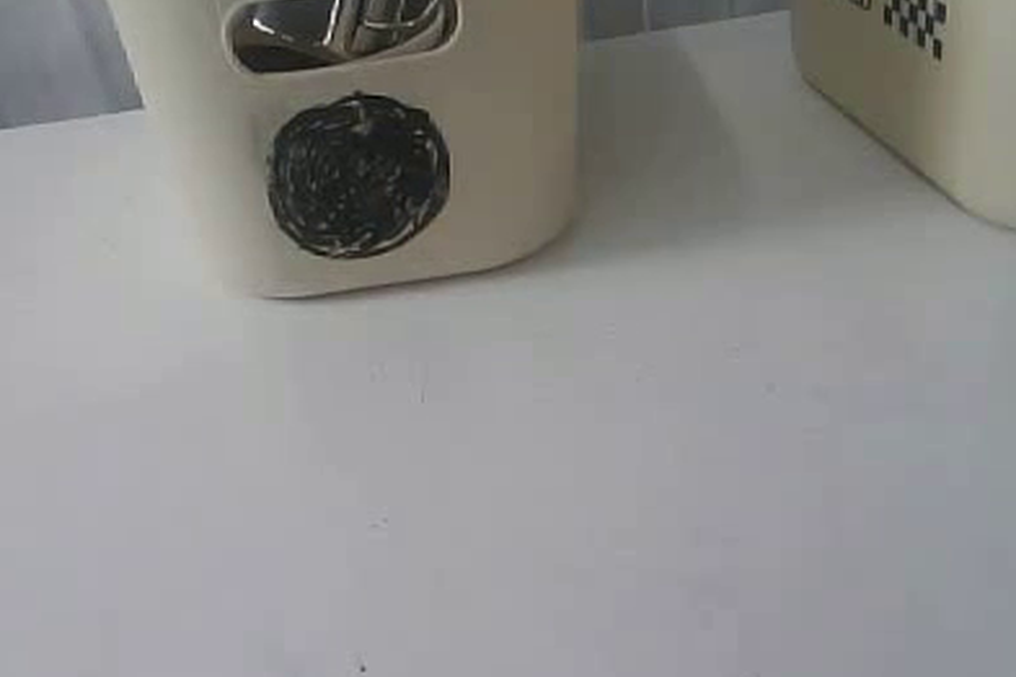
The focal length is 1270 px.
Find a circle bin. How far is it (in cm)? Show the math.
Location: (360, 89)
Endpoints: (151, 112), (575, 112)
Size in the image = 575 - 151 = 424 px
Actual size ≈ 15.4 cm
Depth = focal length × actual size / size in the image = 1270 × 15.4 / 424 = 46.1 cm
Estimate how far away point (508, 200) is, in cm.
47.8
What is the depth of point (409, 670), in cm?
33.6
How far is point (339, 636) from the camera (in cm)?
35.0
